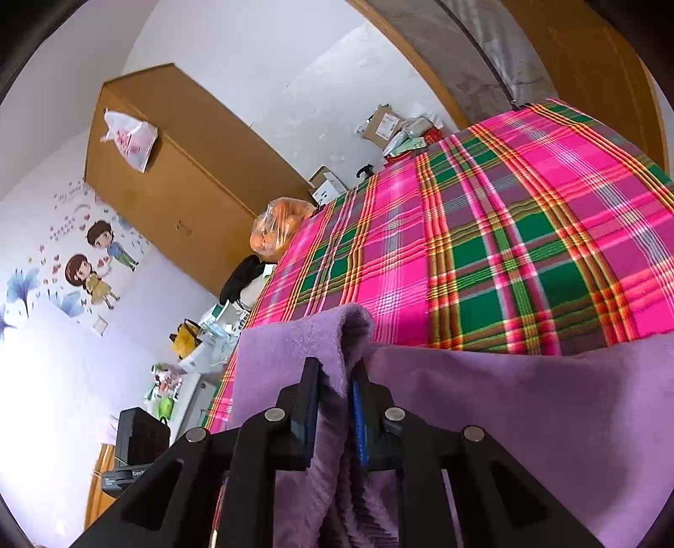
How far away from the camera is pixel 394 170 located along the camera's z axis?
51.5cm

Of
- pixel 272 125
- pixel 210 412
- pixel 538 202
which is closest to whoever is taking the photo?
pixel 538 202

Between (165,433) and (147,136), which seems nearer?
(165,433)

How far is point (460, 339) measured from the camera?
187 mm

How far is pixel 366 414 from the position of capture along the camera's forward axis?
0.080 metres

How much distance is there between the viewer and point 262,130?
1290 mm

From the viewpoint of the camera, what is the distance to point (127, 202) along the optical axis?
44.66 inches

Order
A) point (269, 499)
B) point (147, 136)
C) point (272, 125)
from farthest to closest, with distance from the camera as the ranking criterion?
point (272, 125)
point (147, 136)
point (269, 499)

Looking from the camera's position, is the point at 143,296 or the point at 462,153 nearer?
the point at 462,153

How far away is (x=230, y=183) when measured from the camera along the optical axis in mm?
1052

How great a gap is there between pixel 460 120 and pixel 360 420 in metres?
1.486

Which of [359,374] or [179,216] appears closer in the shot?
[359,374]

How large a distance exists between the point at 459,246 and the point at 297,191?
1339mm

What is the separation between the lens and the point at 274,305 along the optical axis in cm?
49.8

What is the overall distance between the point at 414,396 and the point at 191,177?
4.108 ft

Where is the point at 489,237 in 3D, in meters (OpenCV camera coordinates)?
(0.157, -0.059, 0.224)

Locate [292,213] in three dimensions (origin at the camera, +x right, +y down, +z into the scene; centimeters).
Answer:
(-15.5, -30.3, 90.9)

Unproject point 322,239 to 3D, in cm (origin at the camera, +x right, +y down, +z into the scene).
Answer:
(-2.4, -12.0, 54.1)

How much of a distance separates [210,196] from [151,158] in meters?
0.408

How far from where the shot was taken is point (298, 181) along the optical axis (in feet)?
4.815

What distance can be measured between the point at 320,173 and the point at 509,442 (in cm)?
155.2

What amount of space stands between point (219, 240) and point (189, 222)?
0.204 meters

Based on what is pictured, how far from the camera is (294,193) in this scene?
1.397 meters
